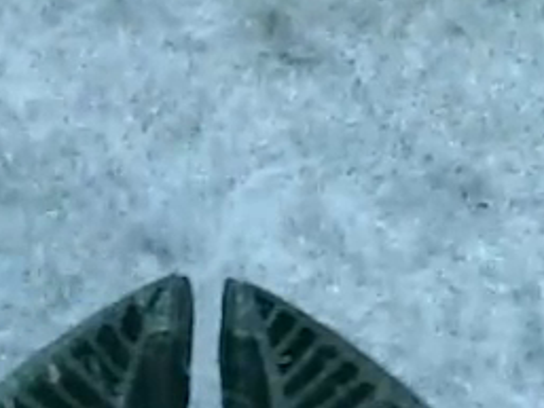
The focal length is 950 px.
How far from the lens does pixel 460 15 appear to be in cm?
18.7

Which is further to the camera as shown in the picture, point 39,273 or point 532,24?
point 532,24

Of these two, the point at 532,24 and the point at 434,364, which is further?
the point at 532,24

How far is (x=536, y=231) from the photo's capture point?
0.578 feet

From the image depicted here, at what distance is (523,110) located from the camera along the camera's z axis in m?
0.18

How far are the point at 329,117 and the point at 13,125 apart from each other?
0.06 meters

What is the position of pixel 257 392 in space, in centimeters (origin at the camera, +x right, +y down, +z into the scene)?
(-0.2, 2.2, 11.4)

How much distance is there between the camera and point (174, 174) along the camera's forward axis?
6.55 inches

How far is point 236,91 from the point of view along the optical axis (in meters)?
0.17

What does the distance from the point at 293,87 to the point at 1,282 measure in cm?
6.2

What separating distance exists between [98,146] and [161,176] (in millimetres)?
12

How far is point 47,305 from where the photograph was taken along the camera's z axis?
15.6cm

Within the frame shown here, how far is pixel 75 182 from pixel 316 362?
0.218ft

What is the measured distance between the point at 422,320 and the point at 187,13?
7.0cm

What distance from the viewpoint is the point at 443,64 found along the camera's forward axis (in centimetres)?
18.3

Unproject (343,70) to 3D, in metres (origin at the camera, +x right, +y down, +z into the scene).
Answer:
(0.014, -0.025, 0.179)

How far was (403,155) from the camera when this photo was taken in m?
0.18

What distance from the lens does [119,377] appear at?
112mm

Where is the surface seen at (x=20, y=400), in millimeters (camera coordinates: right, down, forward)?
(-27, 21, 105)

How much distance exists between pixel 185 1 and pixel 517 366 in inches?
3.50
